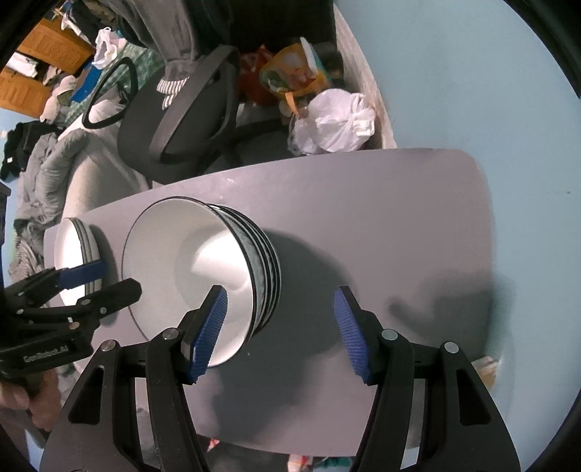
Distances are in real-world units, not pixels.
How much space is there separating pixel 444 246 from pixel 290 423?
0.264 meters

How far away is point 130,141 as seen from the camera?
0.559 meters

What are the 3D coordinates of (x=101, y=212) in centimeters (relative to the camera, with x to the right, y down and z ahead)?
(-30.1, -4.0, 28.2)

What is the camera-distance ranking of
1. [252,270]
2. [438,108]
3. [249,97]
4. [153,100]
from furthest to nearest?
[249,97], [153,100], [438,108], [252,270]

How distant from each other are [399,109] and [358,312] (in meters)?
0.445

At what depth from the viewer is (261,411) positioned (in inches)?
8.36

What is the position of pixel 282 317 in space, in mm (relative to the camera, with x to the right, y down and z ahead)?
(1, 79, 208)

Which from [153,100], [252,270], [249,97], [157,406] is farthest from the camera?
[249,97]

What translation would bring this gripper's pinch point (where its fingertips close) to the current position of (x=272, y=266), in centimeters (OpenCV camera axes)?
(-0.7, -1.7, 1.9)

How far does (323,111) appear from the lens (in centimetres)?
52.6

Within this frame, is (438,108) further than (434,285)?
Yes

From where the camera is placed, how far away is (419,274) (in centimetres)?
17.7

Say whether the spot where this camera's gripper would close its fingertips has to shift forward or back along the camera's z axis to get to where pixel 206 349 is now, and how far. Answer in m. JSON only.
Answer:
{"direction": "back", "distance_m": 0.047}

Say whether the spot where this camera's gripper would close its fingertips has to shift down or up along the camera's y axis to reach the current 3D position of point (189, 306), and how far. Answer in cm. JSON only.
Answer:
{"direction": "down", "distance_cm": 2.5}

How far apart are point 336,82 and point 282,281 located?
0.991 meters

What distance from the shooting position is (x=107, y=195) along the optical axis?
2.666 feet

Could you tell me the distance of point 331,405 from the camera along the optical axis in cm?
19.3

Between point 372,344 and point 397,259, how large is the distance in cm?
13.1

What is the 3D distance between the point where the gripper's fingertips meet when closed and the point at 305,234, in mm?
86

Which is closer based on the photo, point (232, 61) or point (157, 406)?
point (157, 406)

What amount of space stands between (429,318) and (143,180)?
1.293m

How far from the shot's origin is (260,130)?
0.853 m

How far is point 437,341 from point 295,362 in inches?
5.93

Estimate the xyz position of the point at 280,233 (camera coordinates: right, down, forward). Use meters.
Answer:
(-0.001, -0.003, 0.209)

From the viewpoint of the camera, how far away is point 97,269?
0.159 metres

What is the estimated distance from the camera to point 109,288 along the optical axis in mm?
113

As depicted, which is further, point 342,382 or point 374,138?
point 374,138
